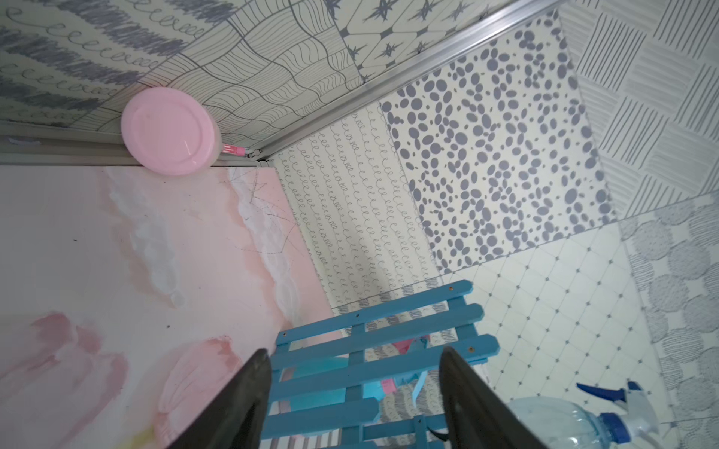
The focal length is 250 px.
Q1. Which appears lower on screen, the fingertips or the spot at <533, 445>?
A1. The spot at <533, 445>

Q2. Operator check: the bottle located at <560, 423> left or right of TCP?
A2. Right

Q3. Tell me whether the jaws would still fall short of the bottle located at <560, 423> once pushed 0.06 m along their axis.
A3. Yes

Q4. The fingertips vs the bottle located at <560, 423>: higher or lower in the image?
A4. Higher

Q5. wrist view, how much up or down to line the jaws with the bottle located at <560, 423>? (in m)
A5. 0.290 m down

